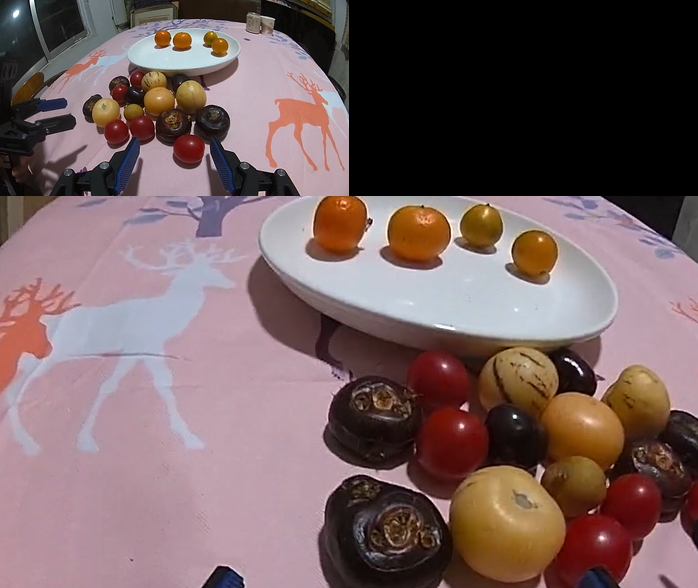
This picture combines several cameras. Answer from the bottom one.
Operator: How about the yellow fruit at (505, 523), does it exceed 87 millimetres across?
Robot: Nope
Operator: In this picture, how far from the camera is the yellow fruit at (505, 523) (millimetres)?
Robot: ~150 millimetres
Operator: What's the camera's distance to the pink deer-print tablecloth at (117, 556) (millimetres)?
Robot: ~142 millimetres
